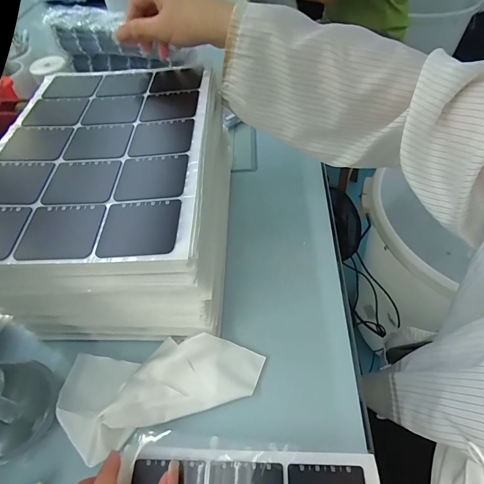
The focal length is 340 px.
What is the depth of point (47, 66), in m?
0.598
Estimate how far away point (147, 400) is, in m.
0.287
